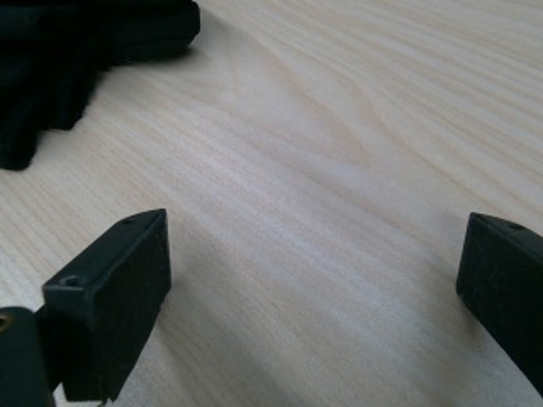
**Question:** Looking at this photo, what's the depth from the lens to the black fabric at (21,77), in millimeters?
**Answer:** 119 mm.

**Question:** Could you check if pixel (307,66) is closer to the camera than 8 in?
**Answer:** Yep.

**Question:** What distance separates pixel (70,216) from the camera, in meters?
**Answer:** 0.114 m.

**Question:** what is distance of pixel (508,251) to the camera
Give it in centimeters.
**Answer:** 7.2 cm.

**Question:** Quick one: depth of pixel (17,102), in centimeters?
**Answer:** 12.2 cm.

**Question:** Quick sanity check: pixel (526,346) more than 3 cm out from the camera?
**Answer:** Yep.

